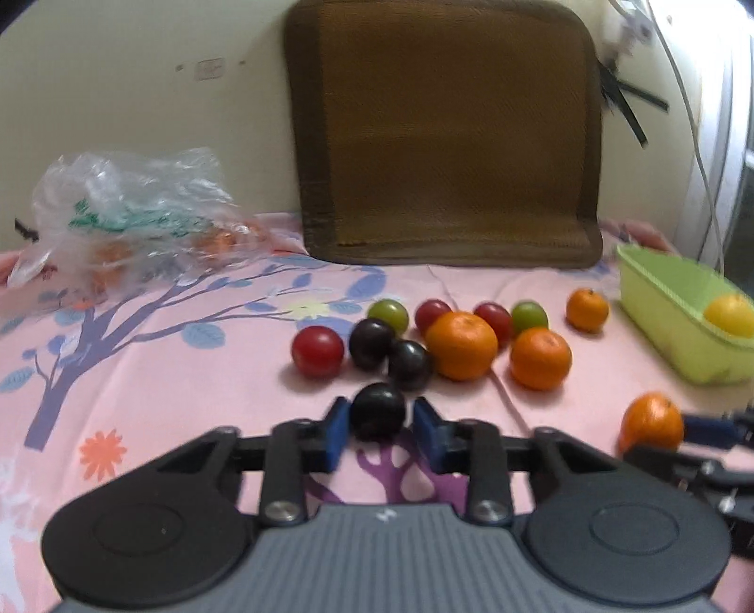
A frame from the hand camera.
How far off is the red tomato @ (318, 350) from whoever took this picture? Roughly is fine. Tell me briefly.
Approximately 18cm.
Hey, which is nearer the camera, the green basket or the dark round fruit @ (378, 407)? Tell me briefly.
That's the dark round fruit.
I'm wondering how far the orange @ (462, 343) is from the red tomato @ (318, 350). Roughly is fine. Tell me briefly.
Around 8cm.
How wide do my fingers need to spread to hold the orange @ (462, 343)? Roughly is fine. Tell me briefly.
The orange @ (462, 343): about 4cm.
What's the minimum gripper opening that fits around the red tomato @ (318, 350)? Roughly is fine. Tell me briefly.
3cm wide.
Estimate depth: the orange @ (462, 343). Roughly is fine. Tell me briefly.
18cm from the camera.
